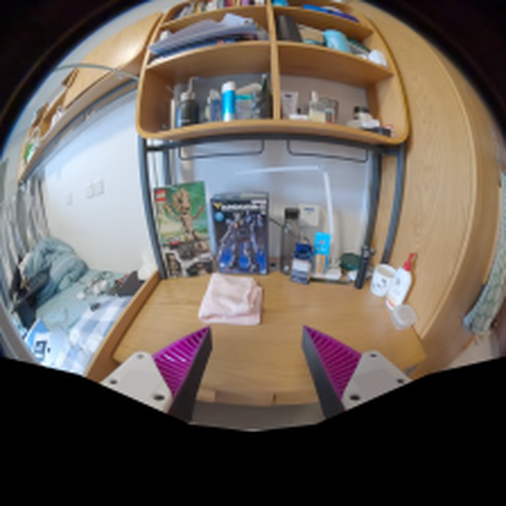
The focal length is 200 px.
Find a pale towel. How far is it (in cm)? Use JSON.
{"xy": [227, 299], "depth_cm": 57.4}
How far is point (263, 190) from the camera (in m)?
0.795
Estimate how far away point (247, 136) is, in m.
0.578
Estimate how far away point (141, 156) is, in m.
0.544
